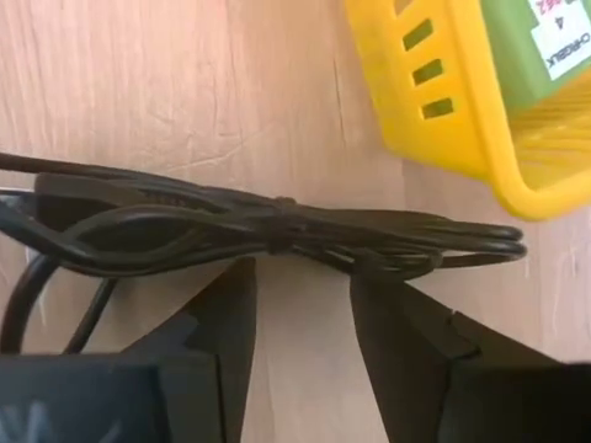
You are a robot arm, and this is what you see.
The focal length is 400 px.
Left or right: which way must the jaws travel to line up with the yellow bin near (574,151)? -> Right
